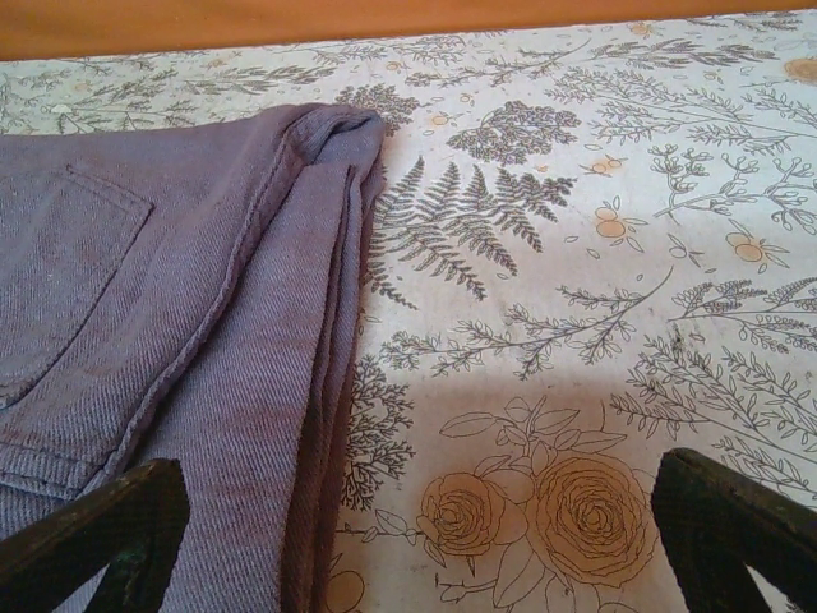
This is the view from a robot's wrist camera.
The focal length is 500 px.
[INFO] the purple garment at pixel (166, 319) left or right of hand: left
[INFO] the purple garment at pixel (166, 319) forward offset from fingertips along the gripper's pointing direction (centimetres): 8.5
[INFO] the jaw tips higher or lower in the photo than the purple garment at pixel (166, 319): lower
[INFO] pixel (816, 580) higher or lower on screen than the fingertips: lower
